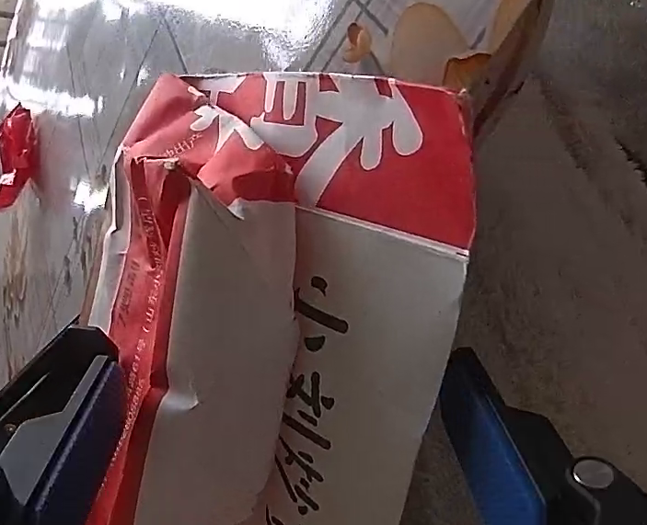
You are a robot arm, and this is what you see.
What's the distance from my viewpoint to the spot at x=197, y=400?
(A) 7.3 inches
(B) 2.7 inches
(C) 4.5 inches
C
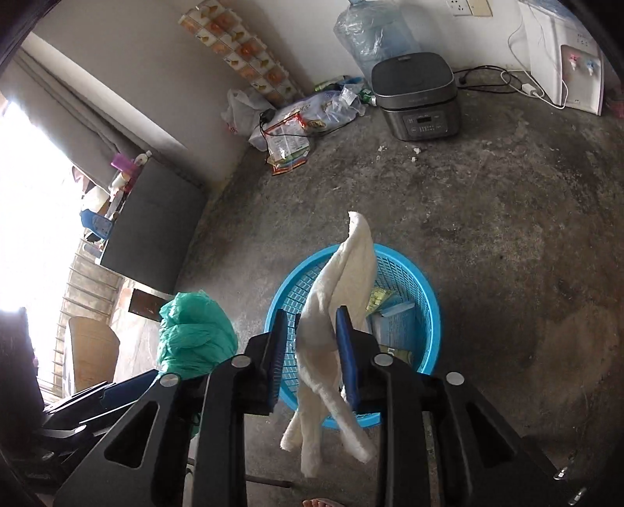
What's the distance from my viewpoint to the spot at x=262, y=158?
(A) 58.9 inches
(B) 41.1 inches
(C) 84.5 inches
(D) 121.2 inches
B
